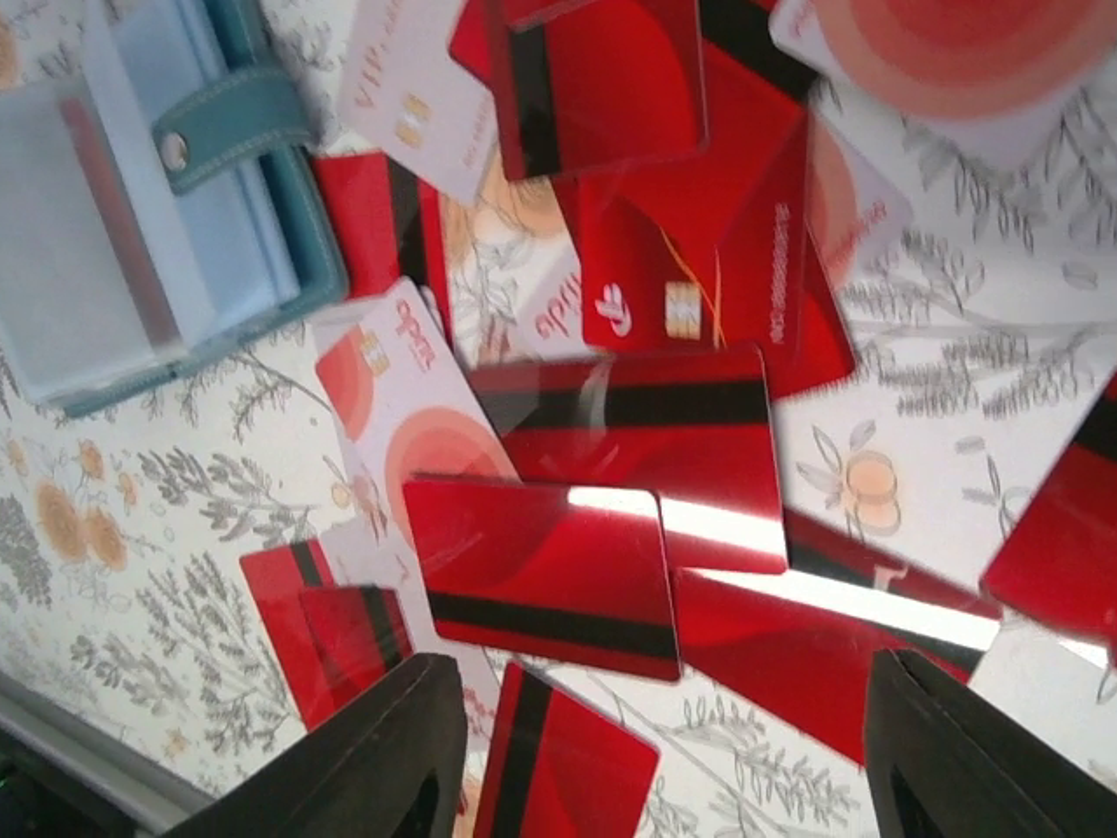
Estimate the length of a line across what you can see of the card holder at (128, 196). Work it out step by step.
Actual size ≈ 9.8 cm
Edges: (84, 74), (212, 361)
Size in pixels = √((212 - 84)² + (361 - 74)²) = 314 px
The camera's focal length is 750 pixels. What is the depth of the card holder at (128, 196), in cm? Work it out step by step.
Depth = focal length × actual size / size in pixels = 750 × 9.8 / 314 = 23.4 cm
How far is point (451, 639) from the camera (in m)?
0.234
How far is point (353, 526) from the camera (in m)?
0.246
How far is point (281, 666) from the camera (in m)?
0.289
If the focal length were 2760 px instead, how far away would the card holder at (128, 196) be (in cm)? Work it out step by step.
Depth = focal length × actual size / size in pixels = 2760 × 9.8 / 314 = 86.1 cm
